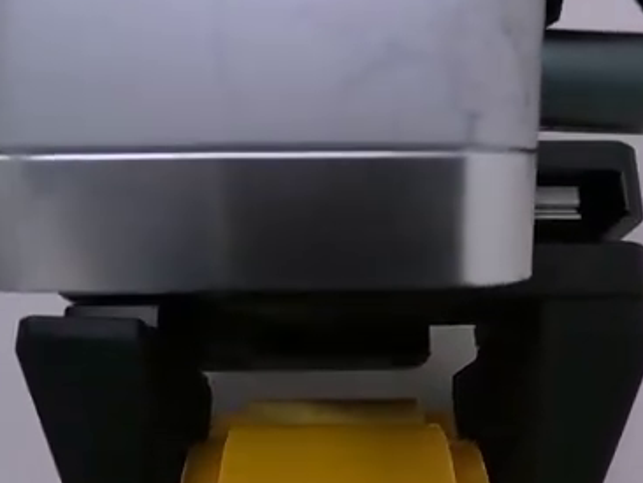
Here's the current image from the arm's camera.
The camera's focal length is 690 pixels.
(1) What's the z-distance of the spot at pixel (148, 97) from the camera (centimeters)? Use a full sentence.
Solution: The range from the camera to the spot at pixel (148, 97) is 7.2 cm.
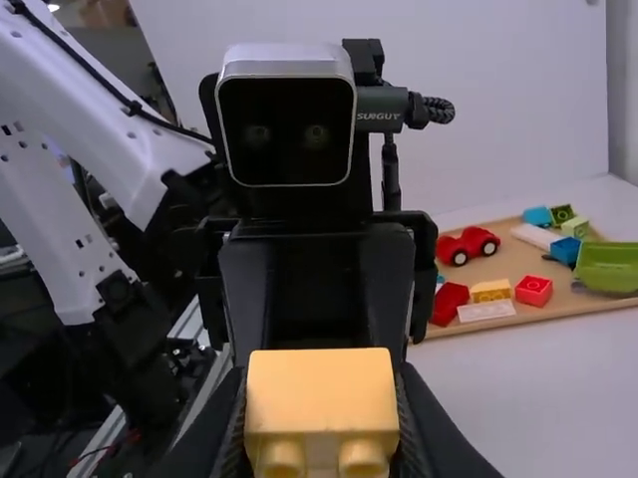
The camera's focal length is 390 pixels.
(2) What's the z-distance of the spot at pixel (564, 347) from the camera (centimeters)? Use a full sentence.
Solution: The range from the camera to the spot at pixel (564, 347) is 41.2 cm.
